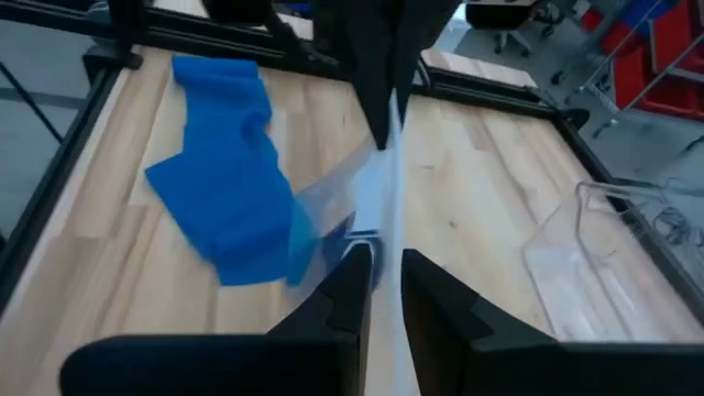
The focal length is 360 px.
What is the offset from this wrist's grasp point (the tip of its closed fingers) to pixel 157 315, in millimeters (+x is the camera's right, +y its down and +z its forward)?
(-163, 72, 166)

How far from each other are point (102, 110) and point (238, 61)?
16.8cm

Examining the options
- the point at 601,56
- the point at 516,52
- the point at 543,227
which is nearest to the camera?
the point at 543,227

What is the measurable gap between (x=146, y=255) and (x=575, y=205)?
1.859 ft

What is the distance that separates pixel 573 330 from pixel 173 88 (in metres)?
0.545

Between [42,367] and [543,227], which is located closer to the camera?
[42,367]

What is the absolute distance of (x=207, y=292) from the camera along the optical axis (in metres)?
0.298

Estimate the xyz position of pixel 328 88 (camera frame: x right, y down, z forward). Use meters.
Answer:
(-0.039, -0.167, 0.539)

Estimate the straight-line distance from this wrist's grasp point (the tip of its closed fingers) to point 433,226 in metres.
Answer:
0.325

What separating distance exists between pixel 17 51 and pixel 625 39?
3.641 m

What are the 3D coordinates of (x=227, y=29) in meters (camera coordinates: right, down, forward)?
(-0.188, -0.252, 0.524)

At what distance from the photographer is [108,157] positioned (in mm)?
350

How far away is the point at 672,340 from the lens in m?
0.419

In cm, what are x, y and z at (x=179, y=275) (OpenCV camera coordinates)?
(-14.7, 6.5, 30.0)

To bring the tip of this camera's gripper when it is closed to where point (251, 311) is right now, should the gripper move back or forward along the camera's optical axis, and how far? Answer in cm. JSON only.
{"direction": "forward", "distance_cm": 18.9}

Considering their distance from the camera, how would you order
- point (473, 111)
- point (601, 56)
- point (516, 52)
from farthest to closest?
point (516, 52) → point (601, 56) → point (473, 111)

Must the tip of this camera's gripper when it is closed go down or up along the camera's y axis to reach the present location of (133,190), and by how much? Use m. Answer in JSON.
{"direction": "up", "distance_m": 0.026}

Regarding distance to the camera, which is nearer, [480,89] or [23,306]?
[23,306]

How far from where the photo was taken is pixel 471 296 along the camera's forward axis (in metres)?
0.074

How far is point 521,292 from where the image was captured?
399 millimetres

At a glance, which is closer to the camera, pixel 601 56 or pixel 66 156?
pixel 66 156

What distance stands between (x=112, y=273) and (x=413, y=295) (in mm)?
289

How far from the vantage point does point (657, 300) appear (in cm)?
45.5

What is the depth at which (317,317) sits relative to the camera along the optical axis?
0.063 m

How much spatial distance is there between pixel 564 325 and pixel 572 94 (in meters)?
3.145

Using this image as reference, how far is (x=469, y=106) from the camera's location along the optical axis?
24.89 inches

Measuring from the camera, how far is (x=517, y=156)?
0.575 m
